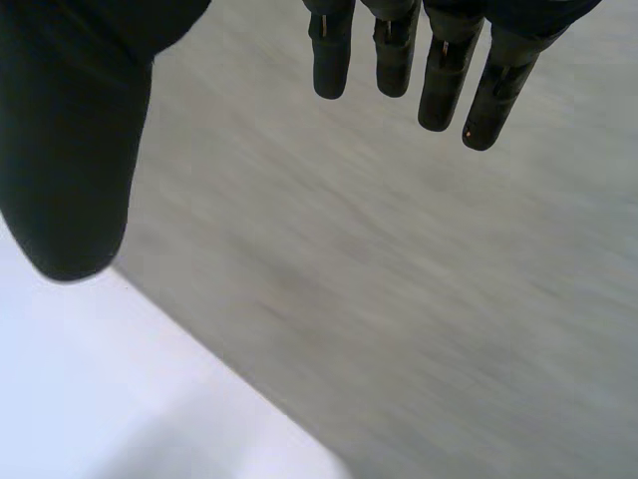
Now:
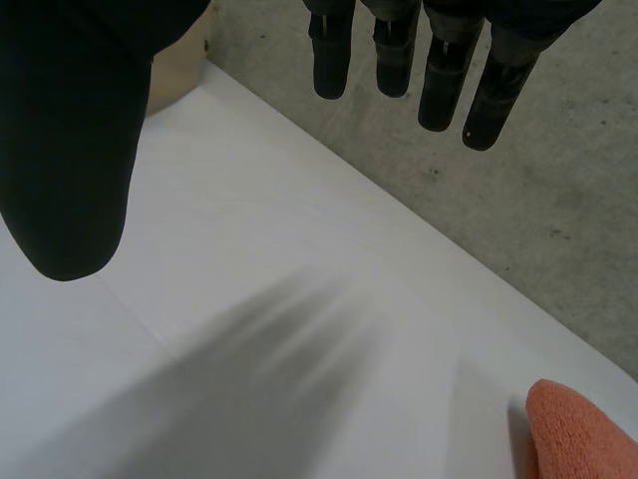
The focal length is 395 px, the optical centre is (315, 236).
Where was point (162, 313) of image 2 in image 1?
out of view
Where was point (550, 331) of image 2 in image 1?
[257, 424]
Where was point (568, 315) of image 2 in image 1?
[287, 400]
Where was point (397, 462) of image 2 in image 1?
out of view
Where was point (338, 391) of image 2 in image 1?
out of view
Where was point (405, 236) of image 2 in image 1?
[87, 320]
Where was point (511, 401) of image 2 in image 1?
out of view
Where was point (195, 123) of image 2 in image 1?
out of view
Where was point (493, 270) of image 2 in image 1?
[217, 353]
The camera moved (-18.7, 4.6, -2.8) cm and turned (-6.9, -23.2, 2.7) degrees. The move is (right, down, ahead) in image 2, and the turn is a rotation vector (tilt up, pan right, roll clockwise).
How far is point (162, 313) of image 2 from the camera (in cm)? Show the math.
In image 1: out of view, so can't triangulate
Depth by eye: about 23.1 cm
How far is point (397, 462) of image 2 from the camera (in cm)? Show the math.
In image 1: out of view, so can't triangulate
Depth by eye: about 23.0 cm
